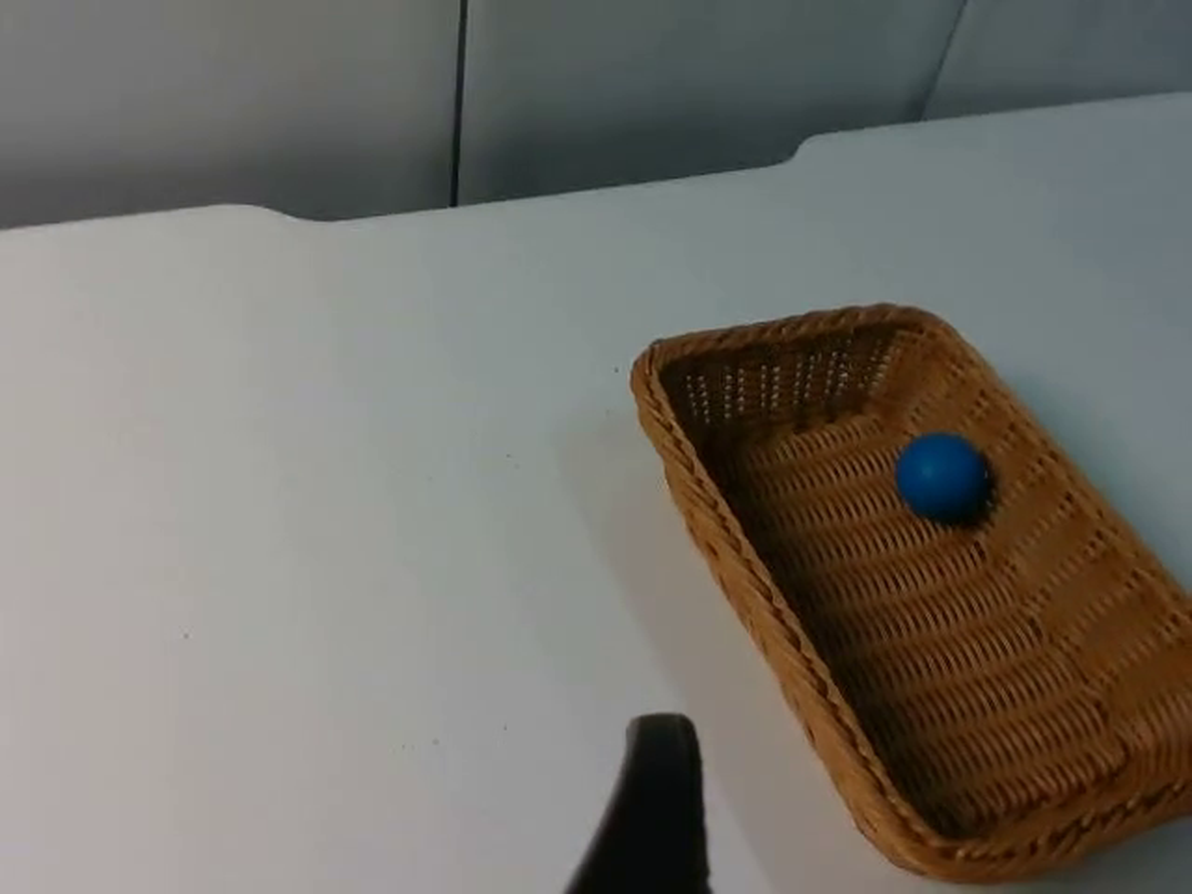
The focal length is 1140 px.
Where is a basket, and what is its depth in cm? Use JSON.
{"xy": [757, 595], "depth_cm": 49.2}
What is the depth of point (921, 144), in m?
0.885
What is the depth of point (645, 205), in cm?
77.7
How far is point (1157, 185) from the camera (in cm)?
89.4
